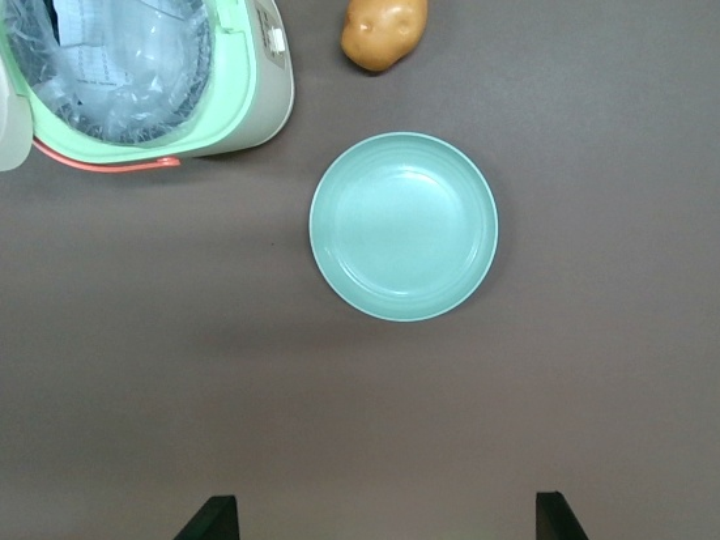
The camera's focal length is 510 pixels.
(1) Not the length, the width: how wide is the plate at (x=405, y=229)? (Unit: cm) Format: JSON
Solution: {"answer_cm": 19.7}
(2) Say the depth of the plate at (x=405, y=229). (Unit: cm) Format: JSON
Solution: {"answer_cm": 54.3}
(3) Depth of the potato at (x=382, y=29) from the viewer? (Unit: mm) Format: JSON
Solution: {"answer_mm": 445}
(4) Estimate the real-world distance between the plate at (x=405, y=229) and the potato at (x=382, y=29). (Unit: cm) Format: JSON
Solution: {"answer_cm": 19.1}
